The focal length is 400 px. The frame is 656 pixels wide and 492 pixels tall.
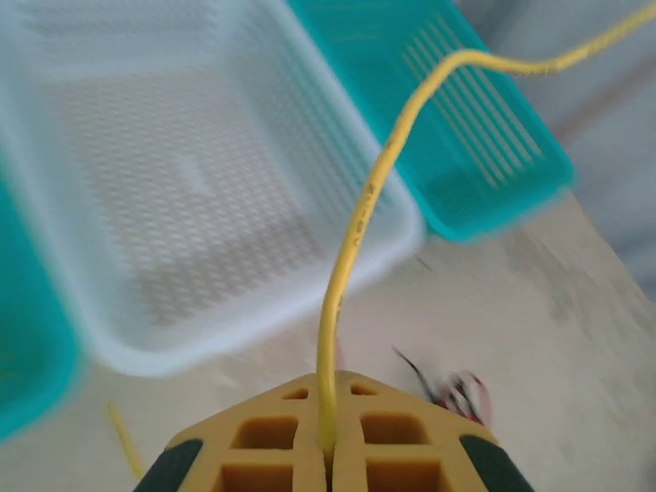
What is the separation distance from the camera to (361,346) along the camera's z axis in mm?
390

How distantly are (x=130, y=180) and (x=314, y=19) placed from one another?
305 mm

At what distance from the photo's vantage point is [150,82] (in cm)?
41.7

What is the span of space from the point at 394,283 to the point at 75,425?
0.31m

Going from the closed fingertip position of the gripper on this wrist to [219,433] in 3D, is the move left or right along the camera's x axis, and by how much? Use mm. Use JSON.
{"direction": "left", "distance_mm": 18}

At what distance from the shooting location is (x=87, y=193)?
341mm

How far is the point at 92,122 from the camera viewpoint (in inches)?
14.69

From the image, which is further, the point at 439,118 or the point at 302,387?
the point at 439,118

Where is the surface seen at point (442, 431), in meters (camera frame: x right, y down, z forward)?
(0.019, 0.030, 0.063)

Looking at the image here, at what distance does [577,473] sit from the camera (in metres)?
0.42

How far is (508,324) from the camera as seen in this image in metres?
0.48

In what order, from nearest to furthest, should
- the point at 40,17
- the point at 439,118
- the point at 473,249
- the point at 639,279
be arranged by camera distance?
the point at 40,17, the point at 473,249, the point at 439,118, the point at 639,279

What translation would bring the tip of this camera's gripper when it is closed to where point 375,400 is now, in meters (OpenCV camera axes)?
(0.009, -0.005, -0.020)

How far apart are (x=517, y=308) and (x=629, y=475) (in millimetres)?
216

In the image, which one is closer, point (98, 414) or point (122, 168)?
point (98, 414)

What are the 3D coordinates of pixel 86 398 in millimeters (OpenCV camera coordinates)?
(-173, 113, 289)

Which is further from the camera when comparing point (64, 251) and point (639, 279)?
point (639, 279)

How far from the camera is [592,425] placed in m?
0.46

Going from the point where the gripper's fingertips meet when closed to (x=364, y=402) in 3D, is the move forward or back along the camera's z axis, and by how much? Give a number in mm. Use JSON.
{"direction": "back", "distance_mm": 20}

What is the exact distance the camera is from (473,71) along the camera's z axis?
1.733 feet

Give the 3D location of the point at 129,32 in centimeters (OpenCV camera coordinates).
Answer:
(-19.2, -20.8, 39.0)

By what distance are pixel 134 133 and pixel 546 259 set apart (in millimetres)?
537

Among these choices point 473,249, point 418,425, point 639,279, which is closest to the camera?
point 418,425

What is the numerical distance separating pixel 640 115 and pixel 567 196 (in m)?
0.15

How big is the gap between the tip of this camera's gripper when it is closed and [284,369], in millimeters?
272

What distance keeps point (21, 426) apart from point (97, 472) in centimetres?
11.1

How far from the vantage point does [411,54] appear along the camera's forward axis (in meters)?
0.58
